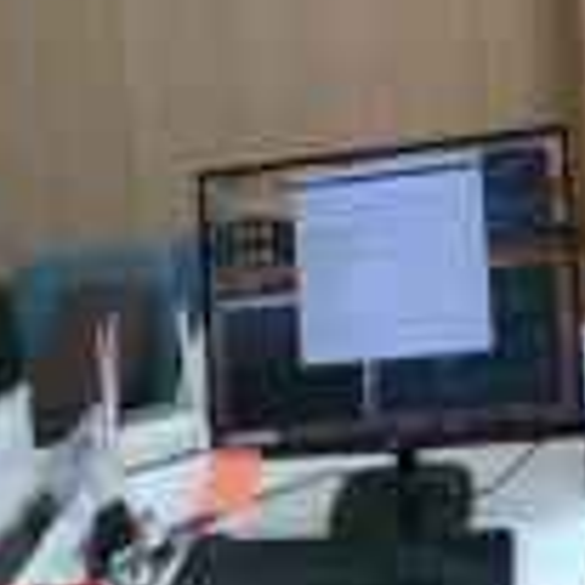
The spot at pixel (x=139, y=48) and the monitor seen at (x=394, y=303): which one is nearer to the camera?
The monitor seen at (x=394, y=303)

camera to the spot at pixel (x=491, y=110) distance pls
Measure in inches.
104.6 in

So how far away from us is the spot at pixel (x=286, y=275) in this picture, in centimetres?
114.2 cm

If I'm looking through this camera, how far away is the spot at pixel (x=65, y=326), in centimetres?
256.2 cm

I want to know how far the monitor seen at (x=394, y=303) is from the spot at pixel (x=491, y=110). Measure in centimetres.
172.6 cm

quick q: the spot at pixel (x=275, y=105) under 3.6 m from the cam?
Yes

